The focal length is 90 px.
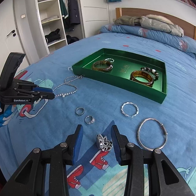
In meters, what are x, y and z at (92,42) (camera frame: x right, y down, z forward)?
(-0.045, -0.462, 0.675)

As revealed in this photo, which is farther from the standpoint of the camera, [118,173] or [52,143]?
[52,143]

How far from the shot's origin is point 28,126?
201mm

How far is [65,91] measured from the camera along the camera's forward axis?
268 millimetres

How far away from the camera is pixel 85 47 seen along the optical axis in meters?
0.577

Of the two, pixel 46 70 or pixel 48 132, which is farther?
pixel 46 70

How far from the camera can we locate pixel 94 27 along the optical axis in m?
1.355

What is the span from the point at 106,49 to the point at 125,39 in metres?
0.512

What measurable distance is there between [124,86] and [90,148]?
0.171 metres

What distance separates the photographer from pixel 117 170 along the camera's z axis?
11.8 centimetres

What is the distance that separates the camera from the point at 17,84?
0.563ft

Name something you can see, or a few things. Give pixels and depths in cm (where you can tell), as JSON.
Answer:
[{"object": "twisted hoop", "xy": [129, 108]}, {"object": "bead bracelet", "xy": [149, 70]}, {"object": "chunky silver ring", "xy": [104, 143]}, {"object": "silver bangle", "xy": [152, 134]}, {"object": "green tray", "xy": [118, 84], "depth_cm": 24.3}, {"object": "folded duvet", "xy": [155, 34], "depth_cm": 78.1}]

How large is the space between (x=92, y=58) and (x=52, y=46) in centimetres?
161.8

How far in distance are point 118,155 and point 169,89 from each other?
0.921 feet

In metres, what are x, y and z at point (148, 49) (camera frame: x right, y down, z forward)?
(0.345, -0.338, 0.512)

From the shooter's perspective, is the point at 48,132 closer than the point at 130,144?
No

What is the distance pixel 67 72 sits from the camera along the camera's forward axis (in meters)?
0.346

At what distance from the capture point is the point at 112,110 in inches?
7.89
